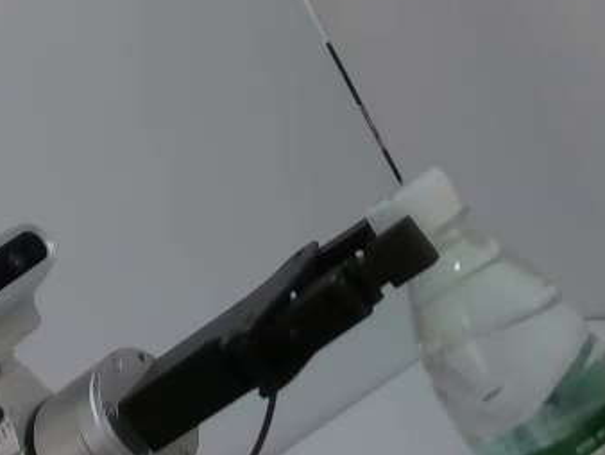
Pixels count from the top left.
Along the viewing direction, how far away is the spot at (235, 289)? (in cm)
93.6 cm
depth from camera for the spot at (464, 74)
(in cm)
84.0 cm
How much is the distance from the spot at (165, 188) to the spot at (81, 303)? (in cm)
12.0 cm
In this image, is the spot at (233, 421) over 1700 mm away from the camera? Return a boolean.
false
